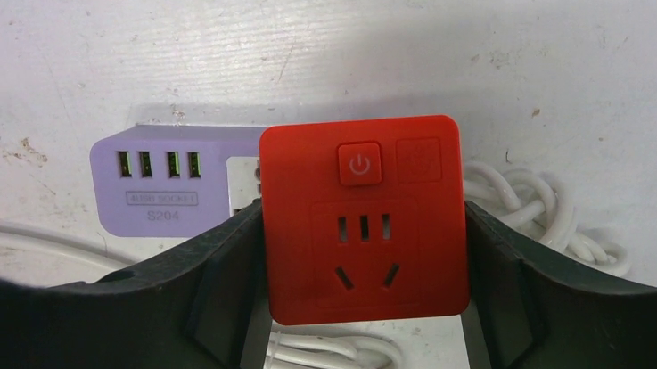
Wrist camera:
toward the purple power strip, the camera-relative depth direction for the red plug: farther
In this picture, the purple power strip is positioned, with respect to the red plug, to the left.
